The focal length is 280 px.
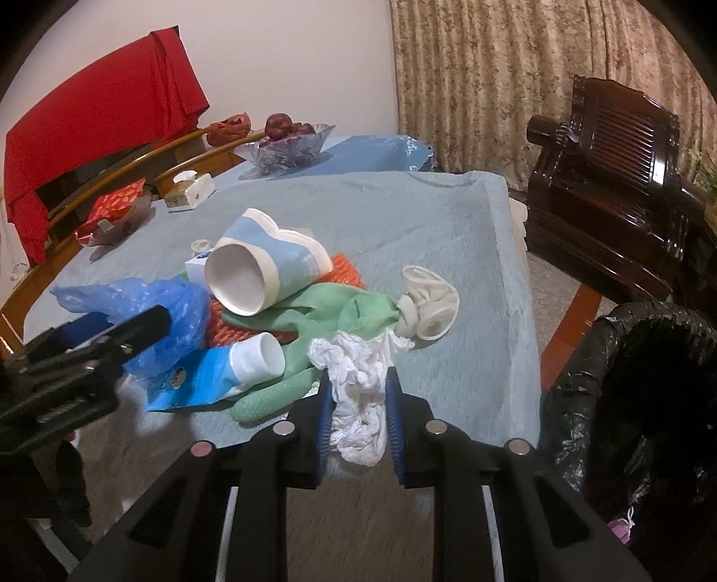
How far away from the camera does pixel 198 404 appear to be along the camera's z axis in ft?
0.49

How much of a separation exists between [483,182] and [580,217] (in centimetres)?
87.8

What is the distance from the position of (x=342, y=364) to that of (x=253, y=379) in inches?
2.50

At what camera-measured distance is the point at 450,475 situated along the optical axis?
0.182 feet

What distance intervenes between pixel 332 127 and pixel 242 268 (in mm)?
592

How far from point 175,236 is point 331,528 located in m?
0.51

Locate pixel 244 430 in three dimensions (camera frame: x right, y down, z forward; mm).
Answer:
(-69, 76, 146)

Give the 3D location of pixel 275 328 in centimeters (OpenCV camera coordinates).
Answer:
(-5.5, 1.6, 17.7)

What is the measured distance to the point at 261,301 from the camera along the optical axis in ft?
0.53

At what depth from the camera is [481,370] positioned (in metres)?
0.15

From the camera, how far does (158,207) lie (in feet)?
2.06

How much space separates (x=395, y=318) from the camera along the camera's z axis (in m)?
0.17

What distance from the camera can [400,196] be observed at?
0.35 m

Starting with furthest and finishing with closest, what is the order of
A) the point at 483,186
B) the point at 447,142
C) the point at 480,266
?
1. the point at 447,142
2. the point at 483,186
3. the point at 480,266

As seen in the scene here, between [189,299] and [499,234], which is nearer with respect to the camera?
[189,299]

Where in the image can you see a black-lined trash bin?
(636, 381)

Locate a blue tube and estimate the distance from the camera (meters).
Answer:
(262, 358), 0.144 meters

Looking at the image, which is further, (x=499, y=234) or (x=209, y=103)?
(x=209, y=103)

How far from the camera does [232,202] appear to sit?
0.46 m

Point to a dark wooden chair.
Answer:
(618, 178)

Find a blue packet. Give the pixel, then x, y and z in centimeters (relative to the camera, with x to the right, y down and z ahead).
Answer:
[201, 381], at (-10.6, 5.1, 16.0)
